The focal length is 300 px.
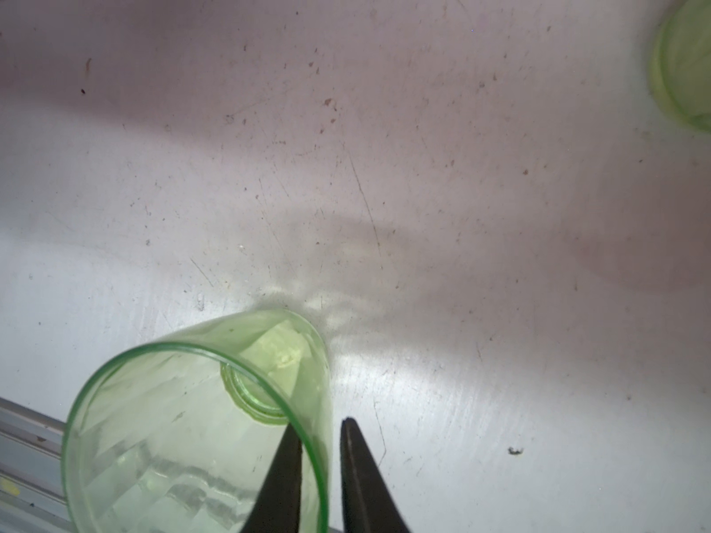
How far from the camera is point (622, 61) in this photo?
0.498 ft

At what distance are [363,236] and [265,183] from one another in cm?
6.1

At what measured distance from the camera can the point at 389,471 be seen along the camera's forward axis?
0.17m

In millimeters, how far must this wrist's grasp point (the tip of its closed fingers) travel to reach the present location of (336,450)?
92

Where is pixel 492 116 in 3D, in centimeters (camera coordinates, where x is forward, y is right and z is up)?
(15.5, 6.5, 6.9)

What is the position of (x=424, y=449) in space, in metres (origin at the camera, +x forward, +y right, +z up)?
(0.171, 0.036, -0.095)

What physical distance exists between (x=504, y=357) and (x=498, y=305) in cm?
2.6

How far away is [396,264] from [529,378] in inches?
3.39

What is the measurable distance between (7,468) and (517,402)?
0.34 metres

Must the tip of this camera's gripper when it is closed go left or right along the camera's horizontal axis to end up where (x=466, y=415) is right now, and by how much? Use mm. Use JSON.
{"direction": "right", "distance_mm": 71}

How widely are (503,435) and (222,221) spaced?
187 millimetres

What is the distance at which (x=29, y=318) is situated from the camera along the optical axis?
173 mm

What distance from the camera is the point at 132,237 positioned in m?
0.17

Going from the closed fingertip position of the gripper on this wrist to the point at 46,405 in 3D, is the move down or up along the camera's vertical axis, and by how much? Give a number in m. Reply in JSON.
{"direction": "down", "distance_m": 0.039}

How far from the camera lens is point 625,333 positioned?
0.16 m

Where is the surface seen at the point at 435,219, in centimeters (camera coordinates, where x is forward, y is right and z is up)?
(16.0, 3.9, 2.3)

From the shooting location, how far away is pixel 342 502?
86 mm

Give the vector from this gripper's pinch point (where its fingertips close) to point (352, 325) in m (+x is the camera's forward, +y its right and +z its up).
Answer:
(0.073, 0.011, 0.020)

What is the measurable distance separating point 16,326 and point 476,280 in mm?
293

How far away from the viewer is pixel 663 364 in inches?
6.41

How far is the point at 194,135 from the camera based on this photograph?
0.16 m

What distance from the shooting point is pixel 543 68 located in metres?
0.15
